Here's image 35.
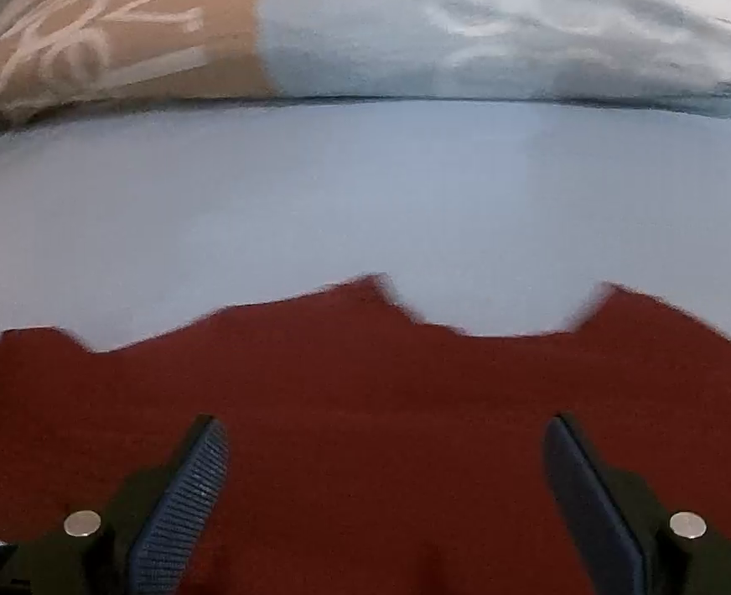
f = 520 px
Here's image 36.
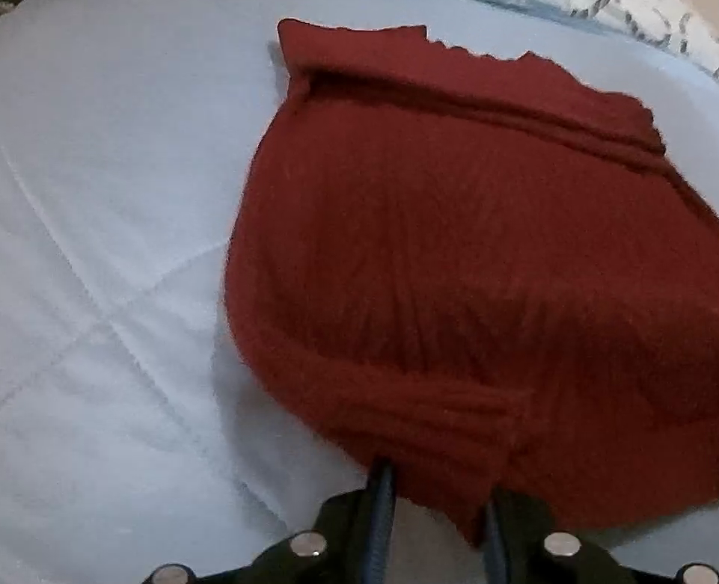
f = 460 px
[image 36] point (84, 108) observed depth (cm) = 31.5
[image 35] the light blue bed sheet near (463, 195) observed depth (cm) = 38.4
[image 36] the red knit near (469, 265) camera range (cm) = 22.9
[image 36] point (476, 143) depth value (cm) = 32.3
